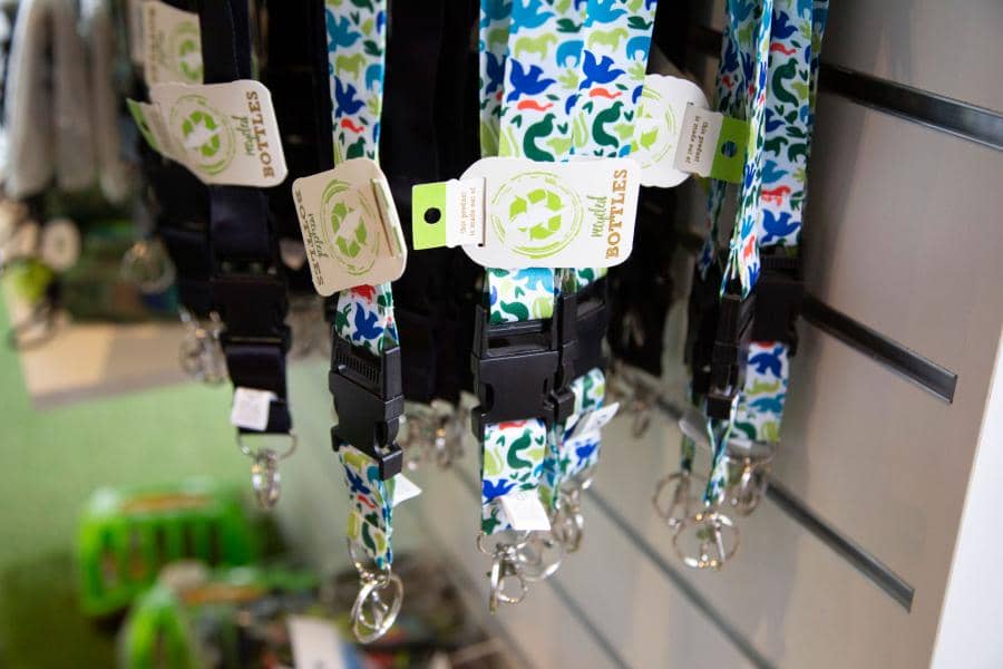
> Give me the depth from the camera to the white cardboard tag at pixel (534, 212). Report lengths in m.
approx. 0.528 m
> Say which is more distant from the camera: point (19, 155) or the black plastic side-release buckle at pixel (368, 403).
point (19, 155)
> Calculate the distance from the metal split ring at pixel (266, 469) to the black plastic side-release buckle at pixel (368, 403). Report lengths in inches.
approx. 4.5 in
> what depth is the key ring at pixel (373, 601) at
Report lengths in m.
approx. 0.603 m
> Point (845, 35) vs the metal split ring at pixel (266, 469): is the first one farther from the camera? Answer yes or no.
no
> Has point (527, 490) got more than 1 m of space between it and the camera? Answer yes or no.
no
